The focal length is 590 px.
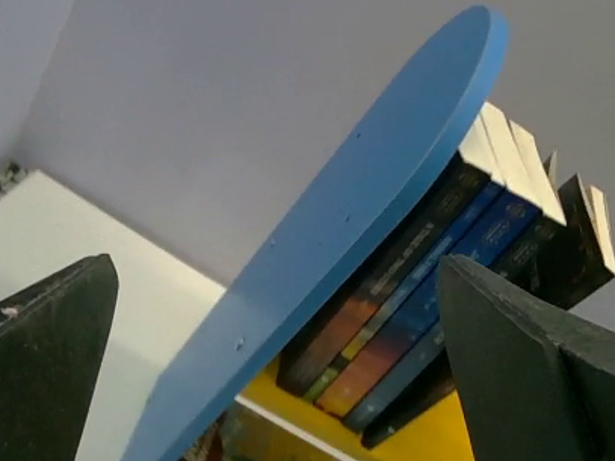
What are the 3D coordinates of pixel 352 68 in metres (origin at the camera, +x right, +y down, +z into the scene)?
(0.052, -0.185, 0.669)

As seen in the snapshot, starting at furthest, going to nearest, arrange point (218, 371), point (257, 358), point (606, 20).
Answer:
point (606, 20) → point (218, 371) → point (257, 358)

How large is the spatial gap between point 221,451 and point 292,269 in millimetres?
240

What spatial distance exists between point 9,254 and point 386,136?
0.511m

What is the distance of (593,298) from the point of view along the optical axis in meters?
0.791

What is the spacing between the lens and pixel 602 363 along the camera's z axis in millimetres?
79

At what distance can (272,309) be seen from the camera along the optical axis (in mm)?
395

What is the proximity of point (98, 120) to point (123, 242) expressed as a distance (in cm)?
16.7

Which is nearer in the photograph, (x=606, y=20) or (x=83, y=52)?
(x=606, y=20)

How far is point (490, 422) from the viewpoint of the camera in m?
0.116

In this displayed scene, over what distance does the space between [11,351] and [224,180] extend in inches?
27.04

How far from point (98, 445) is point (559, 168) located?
0.592 metres

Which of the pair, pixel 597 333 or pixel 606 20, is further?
pixel 606 20

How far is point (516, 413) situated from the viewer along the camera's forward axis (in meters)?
0.102

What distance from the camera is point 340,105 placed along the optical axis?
2.283 feet

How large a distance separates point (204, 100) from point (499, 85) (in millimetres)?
347

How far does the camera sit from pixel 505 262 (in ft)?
1.078

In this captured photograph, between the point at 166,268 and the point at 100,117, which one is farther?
the point at 166,268

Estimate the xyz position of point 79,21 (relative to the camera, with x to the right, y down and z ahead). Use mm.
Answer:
(-273, -249, 687)

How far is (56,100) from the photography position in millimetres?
751

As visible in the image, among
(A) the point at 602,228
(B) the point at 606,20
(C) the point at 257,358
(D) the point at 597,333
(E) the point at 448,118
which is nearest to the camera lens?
(D) the point at 597,333

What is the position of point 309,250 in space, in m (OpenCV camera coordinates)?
(0.001, 0.013, 0.398)

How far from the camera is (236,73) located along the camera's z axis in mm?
692
